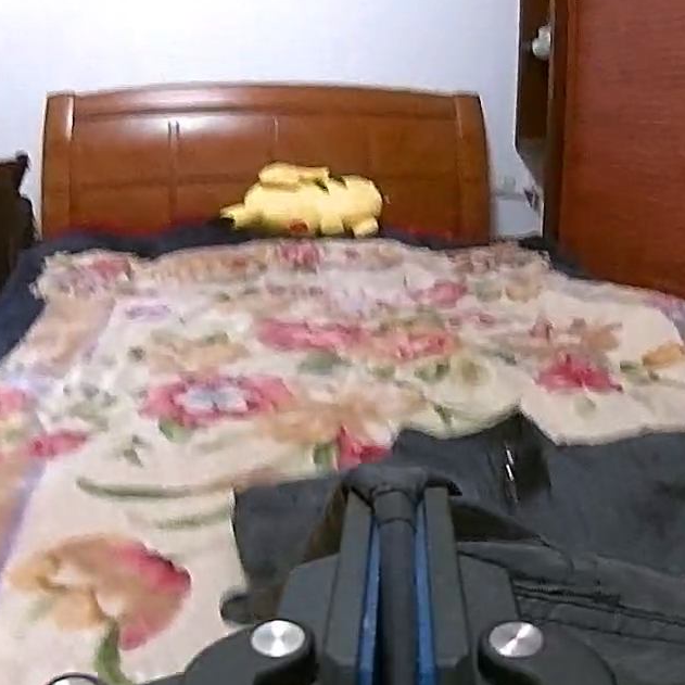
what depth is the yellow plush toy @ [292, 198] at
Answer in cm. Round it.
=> Approx. 187cm.
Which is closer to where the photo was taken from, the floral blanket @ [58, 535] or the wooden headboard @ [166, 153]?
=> The floral blanket.
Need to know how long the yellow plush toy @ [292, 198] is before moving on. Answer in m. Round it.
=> Approx. 0.39m.
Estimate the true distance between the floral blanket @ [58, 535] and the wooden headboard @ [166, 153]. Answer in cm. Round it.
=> Approx. 164cm.
